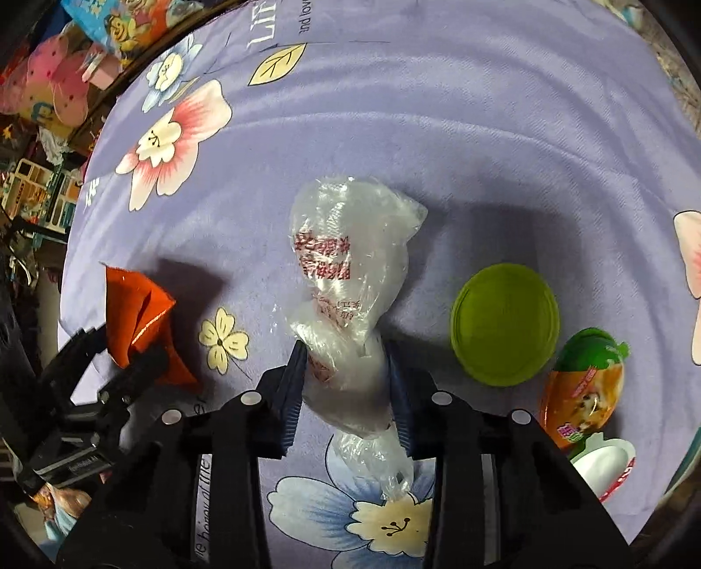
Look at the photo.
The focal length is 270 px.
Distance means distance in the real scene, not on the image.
Q1. What's the as-the-crow-flies distance from the spot at (214, 88) to the spot at (400, 149)? A rough figure will do.
A1. 168 millimeters

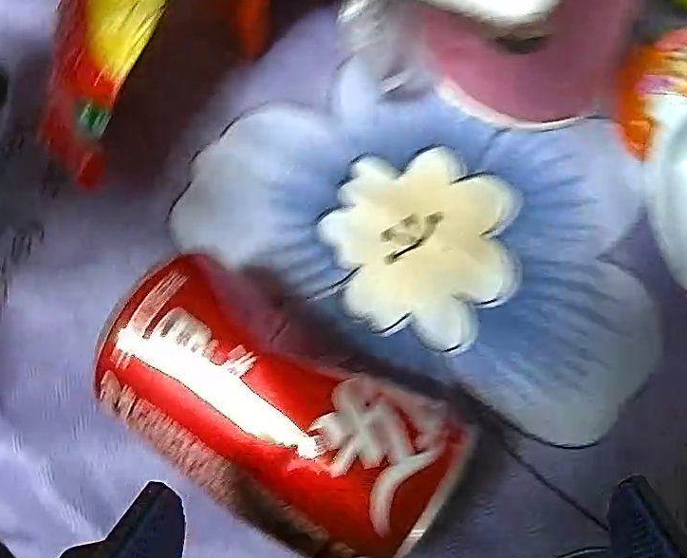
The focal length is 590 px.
Q2. What's the as-the-crow-flies distance from the spot at (158, 144) to the spot at (49, 224)? A rough figure will do.
A2. 53 millimeters

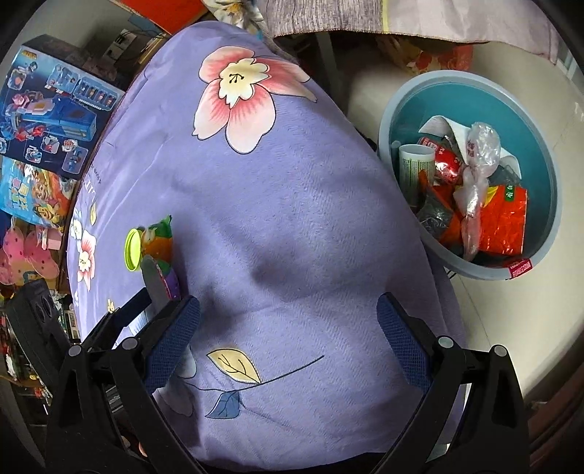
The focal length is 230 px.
Q3. What's the as-the-crow-flies distance from the spot at (182, 197) to the spot at (282, 388)? A rough figure will do.
A3. 197 millimeters

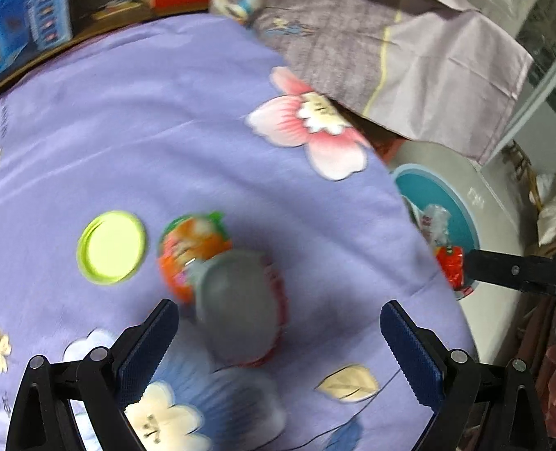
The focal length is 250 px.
Q4. What's the as-the-crow-flies distance from the spot at (360, 355) to the spot at (280, 369)? A rough figure will do.
A4. 60 millimeters

